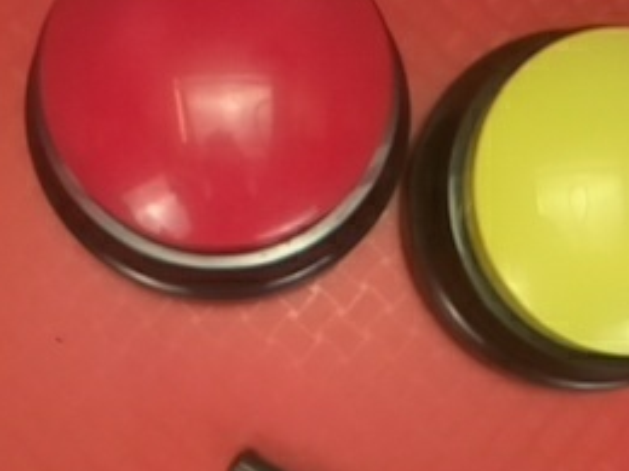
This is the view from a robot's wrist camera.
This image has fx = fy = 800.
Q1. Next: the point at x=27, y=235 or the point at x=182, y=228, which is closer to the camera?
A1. Closer: the point at x=182, y=228

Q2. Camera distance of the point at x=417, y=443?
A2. Estimated at 19.0 cm.

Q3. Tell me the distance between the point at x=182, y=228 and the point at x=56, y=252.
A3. 4.7 cm or so.

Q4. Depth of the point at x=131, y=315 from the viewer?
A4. Estimated at 19.0 cm.

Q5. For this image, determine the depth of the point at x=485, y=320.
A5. 17.5 cm from the camera.

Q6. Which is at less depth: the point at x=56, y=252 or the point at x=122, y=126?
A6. Going with the point at x=122, y=126.

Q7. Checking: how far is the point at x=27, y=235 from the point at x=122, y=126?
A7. Best guess: 4.9 cm.

